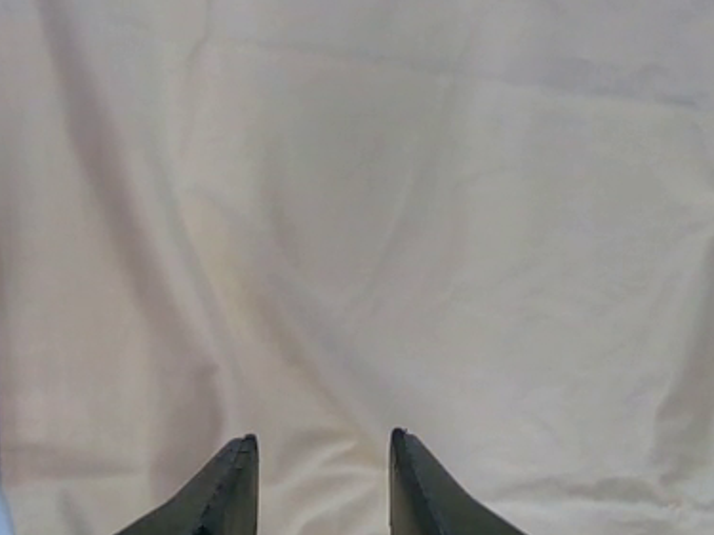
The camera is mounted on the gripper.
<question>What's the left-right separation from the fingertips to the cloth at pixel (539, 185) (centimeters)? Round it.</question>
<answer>right 11</answer>
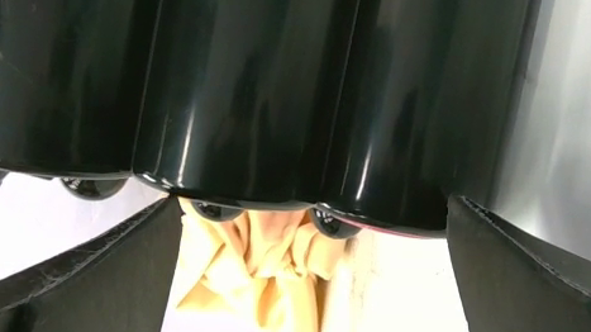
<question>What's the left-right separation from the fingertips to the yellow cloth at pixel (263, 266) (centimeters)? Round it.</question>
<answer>left 3</answer>
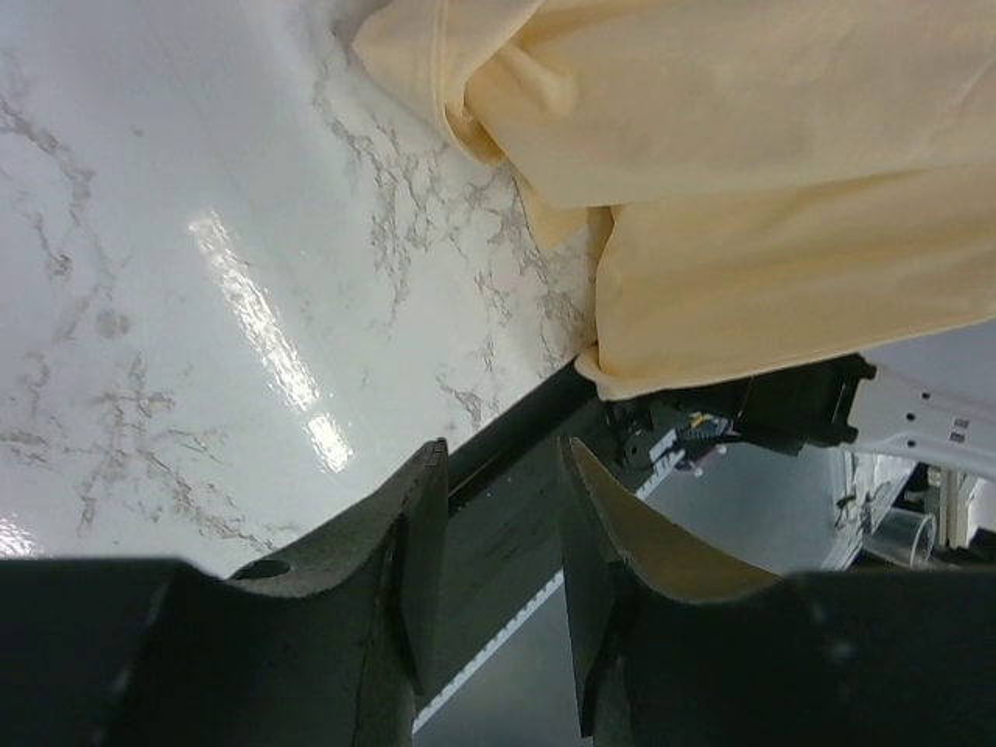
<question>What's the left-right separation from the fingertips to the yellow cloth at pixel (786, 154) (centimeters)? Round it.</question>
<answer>right 14</answer>
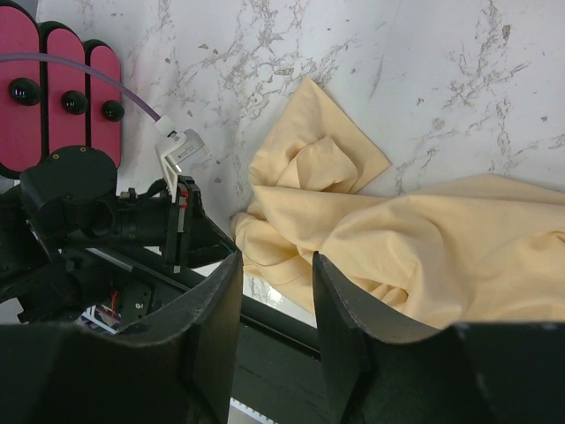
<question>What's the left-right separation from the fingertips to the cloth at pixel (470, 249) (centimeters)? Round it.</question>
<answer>right 19</answer>
